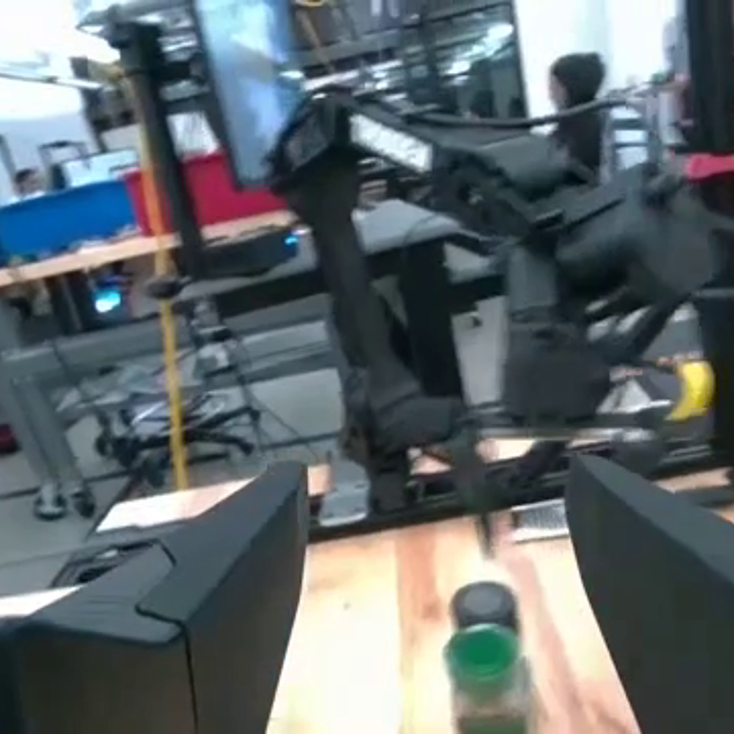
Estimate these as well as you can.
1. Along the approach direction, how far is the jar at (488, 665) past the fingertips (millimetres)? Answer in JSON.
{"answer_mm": 188}
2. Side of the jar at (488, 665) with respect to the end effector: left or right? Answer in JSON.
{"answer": "right"}
